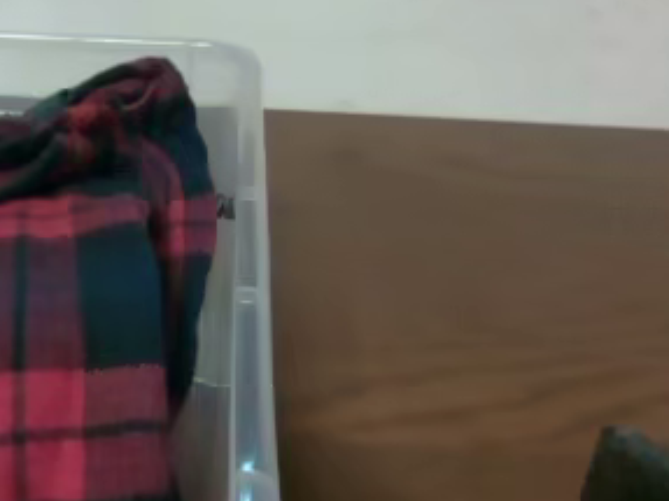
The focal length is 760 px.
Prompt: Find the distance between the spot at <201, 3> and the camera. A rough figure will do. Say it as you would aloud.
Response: Fifty-six centimetres.

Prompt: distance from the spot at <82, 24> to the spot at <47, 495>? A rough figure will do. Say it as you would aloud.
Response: Forty-eight centimetres.

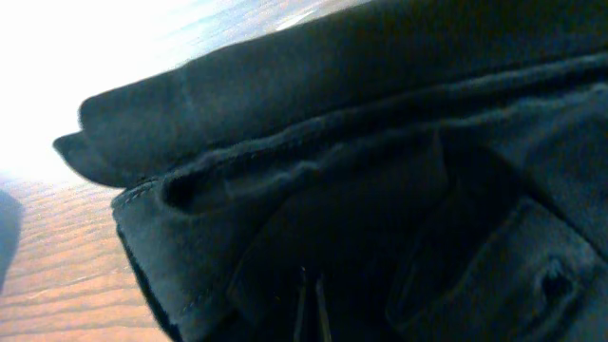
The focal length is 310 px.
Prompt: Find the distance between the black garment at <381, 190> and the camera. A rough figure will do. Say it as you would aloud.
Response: Fourteen centimetres.

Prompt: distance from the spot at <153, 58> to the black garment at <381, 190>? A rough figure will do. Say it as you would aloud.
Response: Sixteen centimetres.

